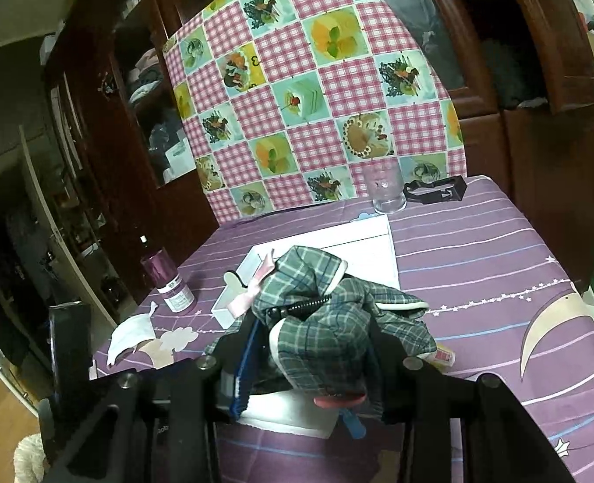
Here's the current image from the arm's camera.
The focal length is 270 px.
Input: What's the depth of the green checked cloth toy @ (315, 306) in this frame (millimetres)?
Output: Approximately 105 millimetres.
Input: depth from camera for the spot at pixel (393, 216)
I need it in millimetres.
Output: I'd estimate 520 millimetres.
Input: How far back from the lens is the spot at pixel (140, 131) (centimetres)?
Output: It's about 86.7 centimetres away.
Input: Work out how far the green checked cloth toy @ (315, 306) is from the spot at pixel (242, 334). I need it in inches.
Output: About 1.2 inches.
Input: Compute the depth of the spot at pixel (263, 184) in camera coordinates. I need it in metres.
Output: The spot at pixel (263, 184) sits about 0.760 metres away.
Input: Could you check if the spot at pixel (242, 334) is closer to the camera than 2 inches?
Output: No
